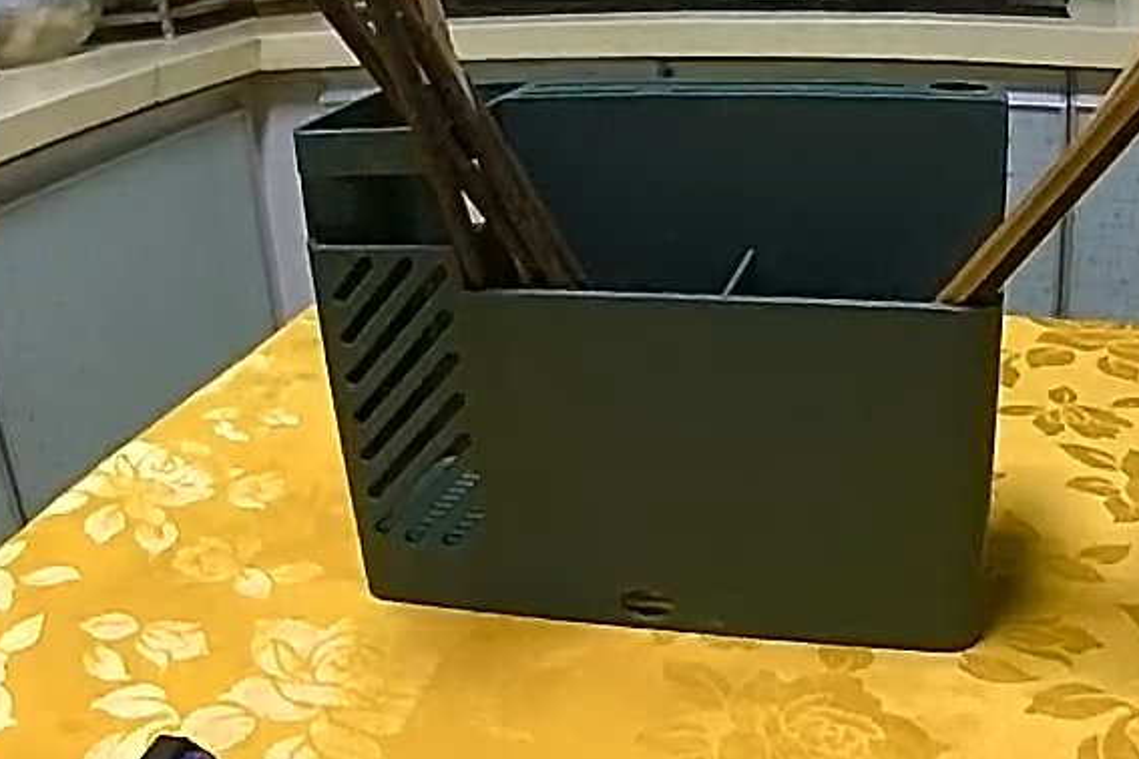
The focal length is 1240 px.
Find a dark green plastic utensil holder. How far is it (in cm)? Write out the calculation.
Position in the image: (748, 424)
Endpoints: (641, 626), (652, 84)
Size in the image = sqrt((652 - 641)**2 + (626 - 84)**2) = 542 px
Actual size ~ 17.1 cm
Depth = focal length * actual size / size in the image = 1240 * 17.1 / 542 = 39.1 cm
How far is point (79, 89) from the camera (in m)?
0.929
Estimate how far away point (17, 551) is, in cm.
44.2
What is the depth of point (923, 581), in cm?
37.0
